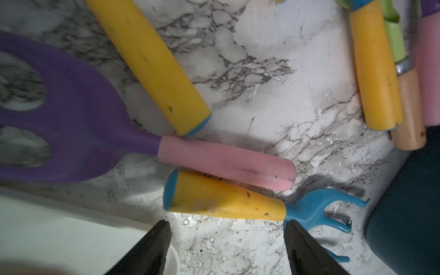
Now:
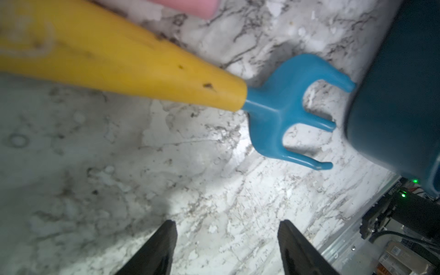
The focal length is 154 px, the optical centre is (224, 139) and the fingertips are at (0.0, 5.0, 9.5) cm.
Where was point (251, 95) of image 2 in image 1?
[288, 213]
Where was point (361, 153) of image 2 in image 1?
[379, 257]
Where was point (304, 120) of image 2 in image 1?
[328, 223]
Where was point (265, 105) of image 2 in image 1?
[297, 217]
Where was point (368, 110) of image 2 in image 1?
[383, 227]
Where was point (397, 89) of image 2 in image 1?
[405, 219]
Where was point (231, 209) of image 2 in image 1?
out of view
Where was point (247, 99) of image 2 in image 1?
[286, 216]
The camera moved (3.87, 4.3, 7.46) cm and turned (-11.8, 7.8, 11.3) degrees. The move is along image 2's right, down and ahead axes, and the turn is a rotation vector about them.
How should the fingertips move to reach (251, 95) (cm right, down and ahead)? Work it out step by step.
Match in image 1: (288, 213)
Lens distortion: small, but non-square pixels can throw off triangulation
Depth: about 8.1 cm
Right of the camera = (x - centre x) * depth / focal length = (251 - 224) * 8.1 / 154 = 1.4 cm
Down from the camera = (y - centre y) * depth / focal length = (95 - 139) * 8.1 / 154 = -2.3 cm
Offset = (right, down, depth) - fingertips = (1.4, -2.3, 8.1) - (0.0, 5.0, 9.5) = (1.4, -7.3, -1.4) cm
Between the fingers? no
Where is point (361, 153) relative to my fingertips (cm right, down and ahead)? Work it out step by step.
Match in image 1: (379, 257)
Lens distortion: small, but non-square pixels can throw off triangulation
Depth: about 16.0 cm
Right of the camera: about 14.2 cm
Down from the camera: about 1.3 cm
Offset = (right, down, depth) - fingertips = (14.2, 1.3, 16.0) - (0.0, 5.0, 9.5) = (14.2, -3.7, 6.5) cm
Between the fingers? no
